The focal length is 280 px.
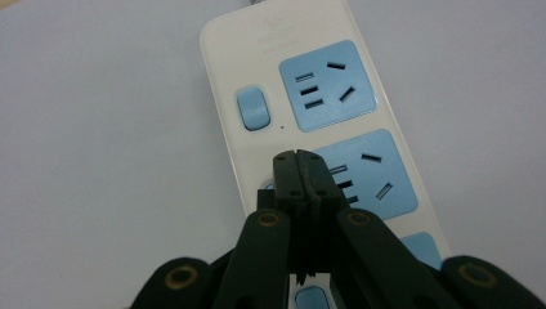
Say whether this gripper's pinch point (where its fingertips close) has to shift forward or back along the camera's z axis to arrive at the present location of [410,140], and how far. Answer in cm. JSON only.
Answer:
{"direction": "forward", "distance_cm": 2.7}

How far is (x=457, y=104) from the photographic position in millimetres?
141

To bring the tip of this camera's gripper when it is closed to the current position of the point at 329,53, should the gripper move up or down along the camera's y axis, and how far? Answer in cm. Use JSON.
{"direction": "up", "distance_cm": 5.1}

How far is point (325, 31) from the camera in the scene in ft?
0.405

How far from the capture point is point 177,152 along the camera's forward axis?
0.152 m

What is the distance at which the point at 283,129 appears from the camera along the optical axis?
0.117 m

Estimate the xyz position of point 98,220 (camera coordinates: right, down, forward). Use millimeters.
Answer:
(-94, 35, 149)

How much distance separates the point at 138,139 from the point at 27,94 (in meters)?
0.081

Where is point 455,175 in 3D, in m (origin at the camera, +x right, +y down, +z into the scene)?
(0.088, 0.010, 0.135)

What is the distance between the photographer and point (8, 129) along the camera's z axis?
16.6 cm

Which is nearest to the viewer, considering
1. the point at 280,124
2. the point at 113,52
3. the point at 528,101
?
the point at 280,124

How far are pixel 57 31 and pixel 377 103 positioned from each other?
0.200m

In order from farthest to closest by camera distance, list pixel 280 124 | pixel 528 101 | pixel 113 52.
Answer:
pixel 113 52, pixel 528 101, pixel 280 124

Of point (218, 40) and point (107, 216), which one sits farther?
point (107, 216)

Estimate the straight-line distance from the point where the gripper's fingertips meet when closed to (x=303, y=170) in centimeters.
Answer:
2.7

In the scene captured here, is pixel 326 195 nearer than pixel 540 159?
Yes

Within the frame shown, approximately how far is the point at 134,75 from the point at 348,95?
4.92 inches

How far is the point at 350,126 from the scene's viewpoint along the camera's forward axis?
114 millimetres

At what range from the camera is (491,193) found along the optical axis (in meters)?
0.132

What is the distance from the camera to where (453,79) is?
144 millimetres

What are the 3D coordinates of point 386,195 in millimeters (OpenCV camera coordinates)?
(44, 15, 107)

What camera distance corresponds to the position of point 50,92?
0.168 m

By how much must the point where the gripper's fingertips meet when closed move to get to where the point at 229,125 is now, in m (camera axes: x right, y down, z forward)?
(-0.028, -0.020, 0.007)

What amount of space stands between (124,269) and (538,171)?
209 mm

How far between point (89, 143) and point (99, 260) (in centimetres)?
6.5

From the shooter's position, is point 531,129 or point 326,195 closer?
point 326,195

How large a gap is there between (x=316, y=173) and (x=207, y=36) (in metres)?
0.087
